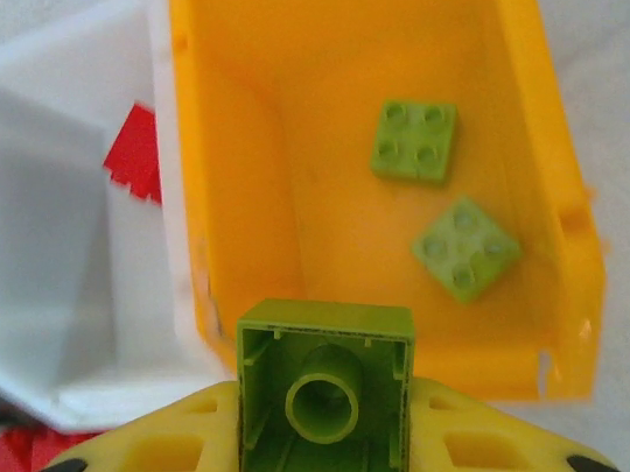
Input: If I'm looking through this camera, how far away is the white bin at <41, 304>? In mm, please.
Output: That's 223 millimetres.
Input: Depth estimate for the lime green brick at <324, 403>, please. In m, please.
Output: Somewhere near 0.09 metres.
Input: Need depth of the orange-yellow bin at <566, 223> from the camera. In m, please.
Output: Its depth is about 0.12 metres.
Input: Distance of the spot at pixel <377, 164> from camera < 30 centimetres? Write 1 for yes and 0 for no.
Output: 1
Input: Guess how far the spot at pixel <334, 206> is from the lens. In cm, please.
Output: 22 centimetres.
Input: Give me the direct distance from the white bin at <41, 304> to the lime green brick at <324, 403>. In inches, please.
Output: Looks like 8 inches.
